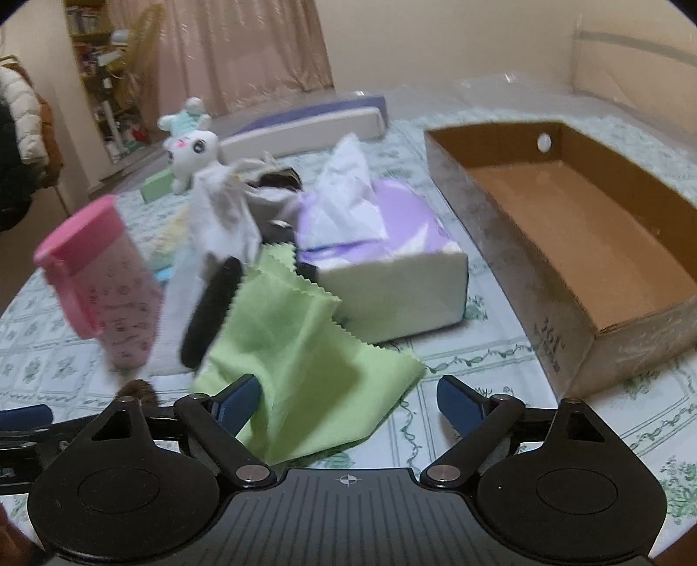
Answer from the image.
Camera distance of the spot at <504, 82>? Give it in m. Answer: about 0.972 m
What depth does the camera see the spot at <307, 75> at? Give it in m. Answer: about 1.668 m
Tell me which of the spot at <489, 157> and the spot at <406, 443> is more distant from the lens. Answer: the spot at <489, 157>
